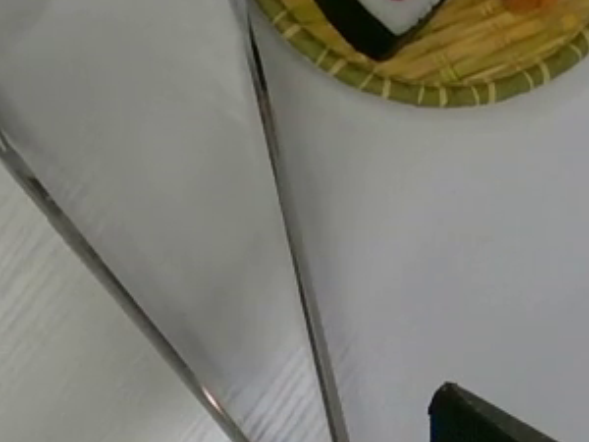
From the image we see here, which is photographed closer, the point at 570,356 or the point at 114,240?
the point at 114,240

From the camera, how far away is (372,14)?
29.7 cm

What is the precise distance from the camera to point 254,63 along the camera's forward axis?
32.0 cm

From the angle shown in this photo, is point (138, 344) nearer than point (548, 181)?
Yes

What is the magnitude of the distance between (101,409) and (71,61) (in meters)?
0.144

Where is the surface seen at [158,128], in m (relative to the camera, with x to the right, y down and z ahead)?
(-0.057, -0.038, 0.318)

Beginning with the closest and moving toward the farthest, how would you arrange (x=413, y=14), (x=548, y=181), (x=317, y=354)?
(x=413, y=14) < (x=317, y=354) < (x=548, y=181)

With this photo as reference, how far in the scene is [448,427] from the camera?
0.140 metres

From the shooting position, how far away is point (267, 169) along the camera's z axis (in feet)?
1.062

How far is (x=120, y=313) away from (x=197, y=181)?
63 mm

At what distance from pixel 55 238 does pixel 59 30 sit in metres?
0.085

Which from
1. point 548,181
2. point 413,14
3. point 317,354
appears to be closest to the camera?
point 413,14

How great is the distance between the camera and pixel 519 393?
33.4cm

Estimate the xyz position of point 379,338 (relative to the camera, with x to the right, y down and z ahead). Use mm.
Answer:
(35, 50, 326)

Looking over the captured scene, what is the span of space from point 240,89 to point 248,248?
0.216ft

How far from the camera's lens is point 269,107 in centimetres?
32.4

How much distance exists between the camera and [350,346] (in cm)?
32.4

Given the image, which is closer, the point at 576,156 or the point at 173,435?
the point at 173,435

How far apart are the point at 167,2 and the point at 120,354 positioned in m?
0.146

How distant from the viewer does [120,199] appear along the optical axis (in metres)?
0.314

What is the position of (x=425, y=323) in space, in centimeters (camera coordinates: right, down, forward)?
(5.4, 4.3, 32.9)

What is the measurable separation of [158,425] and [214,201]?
9.6cm

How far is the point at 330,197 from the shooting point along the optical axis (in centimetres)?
32.7
